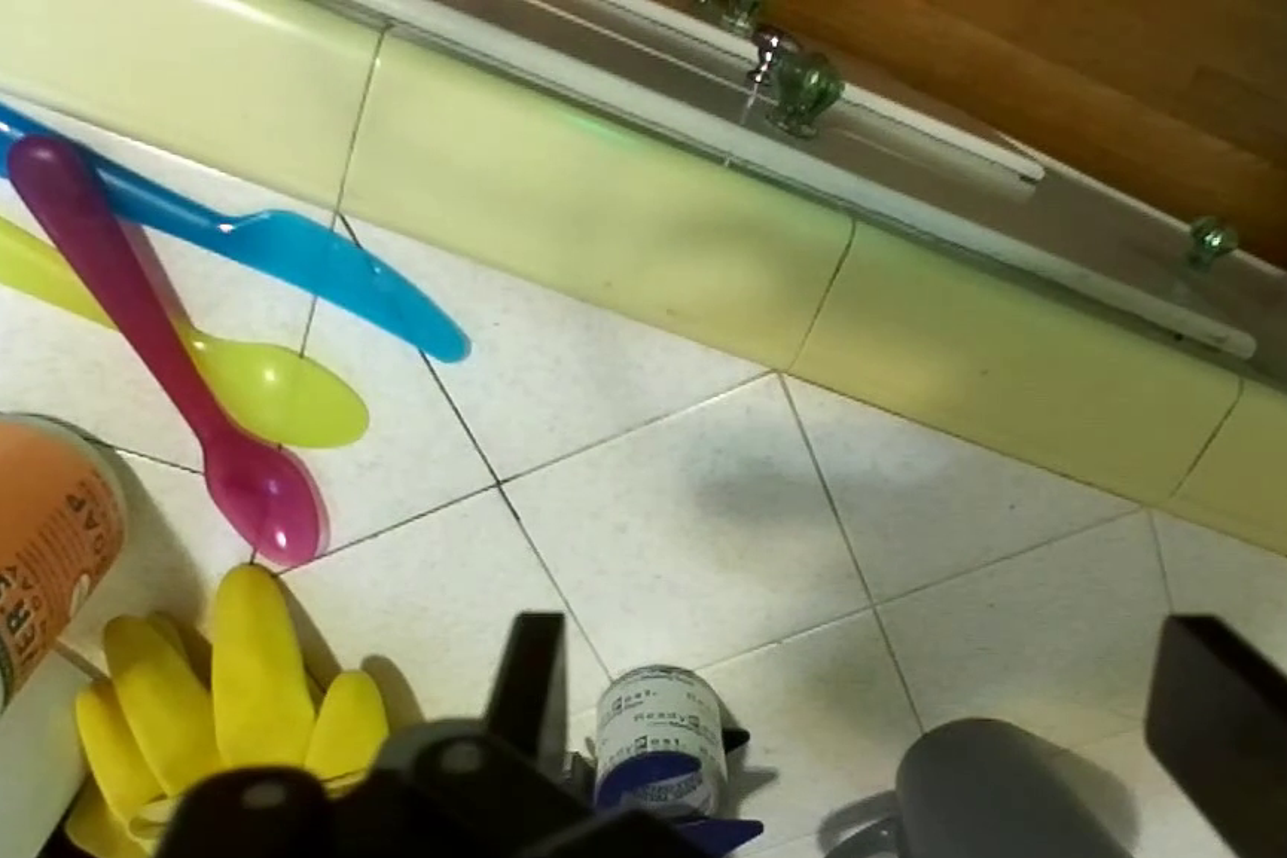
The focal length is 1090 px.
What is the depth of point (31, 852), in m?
0.379
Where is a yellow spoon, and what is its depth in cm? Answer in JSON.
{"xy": [295, 406], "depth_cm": 37.4}
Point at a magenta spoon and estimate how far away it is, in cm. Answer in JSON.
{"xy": [262, 488], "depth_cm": 38.0}
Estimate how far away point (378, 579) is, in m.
0.417
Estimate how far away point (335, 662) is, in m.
0.436
